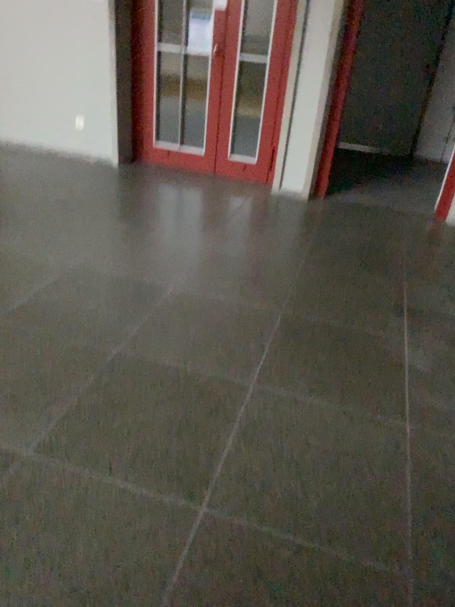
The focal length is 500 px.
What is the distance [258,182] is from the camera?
15.9 ft

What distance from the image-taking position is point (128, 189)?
431cm

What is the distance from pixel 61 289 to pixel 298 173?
255 centimetres

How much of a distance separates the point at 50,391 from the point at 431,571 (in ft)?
5.05

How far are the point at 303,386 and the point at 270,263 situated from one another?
3.98 ft

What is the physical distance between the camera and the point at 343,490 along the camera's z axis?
69.9 inches

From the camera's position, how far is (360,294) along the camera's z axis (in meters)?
3.06

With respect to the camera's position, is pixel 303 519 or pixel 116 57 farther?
pixel 116 57

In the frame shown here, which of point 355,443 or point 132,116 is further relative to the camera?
point 132,116

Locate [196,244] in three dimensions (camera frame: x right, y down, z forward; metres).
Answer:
(-0.21, -0.36, 3.45)

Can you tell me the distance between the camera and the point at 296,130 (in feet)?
14.3

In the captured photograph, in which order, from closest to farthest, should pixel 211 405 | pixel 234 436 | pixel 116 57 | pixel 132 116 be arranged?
pixel 234 436 < pixel 211 405 < pixel 116 57 < pixel 132 116

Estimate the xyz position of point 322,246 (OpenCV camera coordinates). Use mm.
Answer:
(693, -364, 3619)

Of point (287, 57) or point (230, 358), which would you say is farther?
point (287, 57)

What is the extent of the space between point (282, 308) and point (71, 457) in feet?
4.74

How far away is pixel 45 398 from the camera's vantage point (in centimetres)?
205

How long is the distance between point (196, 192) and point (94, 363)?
253 centimetres

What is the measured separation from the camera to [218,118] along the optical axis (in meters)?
4.74

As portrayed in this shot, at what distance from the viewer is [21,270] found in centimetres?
293

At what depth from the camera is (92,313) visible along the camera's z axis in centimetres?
261

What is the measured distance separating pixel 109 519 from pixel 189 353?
93 cm

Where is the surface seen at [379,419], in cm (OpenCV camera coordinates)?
(65, 52, 212)

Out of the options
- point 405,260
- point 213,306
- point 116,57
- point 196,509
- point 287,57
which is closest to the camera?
point 196,509
